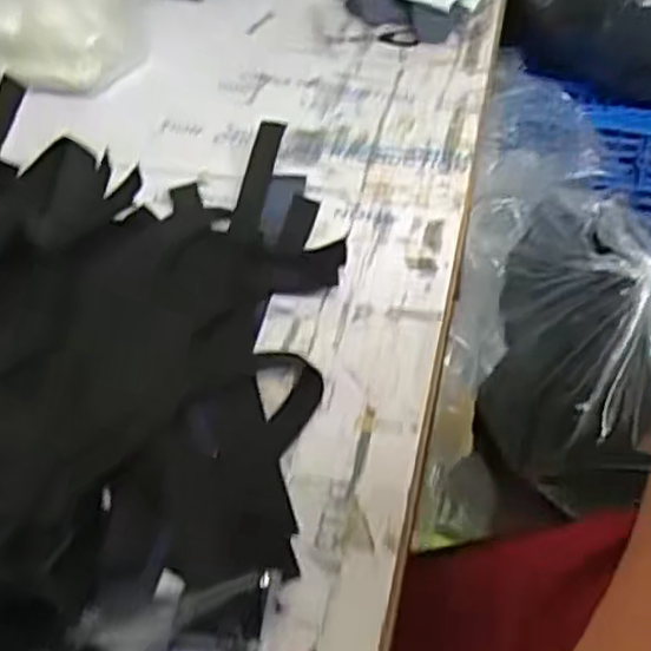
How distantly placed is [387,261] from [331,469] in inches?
6.99

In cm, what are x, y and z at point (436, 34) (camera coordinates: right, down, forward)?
(11.5, -30.1, 78.9)

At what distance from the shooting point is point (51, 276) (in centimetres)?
50.0

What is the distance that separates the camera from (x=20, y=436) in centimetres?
43.3

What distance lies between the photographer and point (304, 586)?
422mm

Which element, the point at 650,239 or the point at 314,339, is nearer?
the point at 314,339

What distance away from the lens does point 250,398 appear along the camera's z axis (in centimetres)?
50.3

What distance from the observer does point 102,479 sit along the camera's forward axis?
0.442 m

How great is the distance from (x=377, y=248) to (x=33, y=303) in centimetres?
24.7

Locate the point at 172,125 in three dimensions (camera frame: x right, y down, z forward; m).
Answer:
(-0.143, -0.187, 0.728)

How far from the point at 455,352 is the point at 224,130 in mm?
358

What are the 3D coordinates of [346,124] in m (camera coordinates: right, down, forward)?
(0.019, -0.181, 0.697)

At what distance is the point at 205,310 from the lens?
531mm

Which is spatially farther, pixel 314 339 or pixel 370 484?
pixel 314 339

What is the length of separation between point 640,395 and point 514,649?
448 millimetres

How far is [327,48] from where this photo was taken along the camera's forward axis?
79.8cm

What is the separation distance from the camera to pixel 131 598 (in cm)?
40.6

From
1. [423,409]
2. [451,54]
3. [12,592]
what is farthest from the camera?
[451,54]

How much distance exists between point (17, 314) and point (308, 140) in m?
0.317

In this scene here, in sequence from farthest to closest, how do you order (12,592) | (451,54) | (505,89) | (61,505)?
(505,89) → (451,54) → (61,505) → (12,592)

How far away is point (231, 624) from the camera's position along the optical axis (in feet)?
1.260

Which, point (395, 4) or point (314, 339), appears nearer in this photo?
point (314, 339)

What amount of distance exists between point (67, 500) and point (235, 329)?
0.154 m
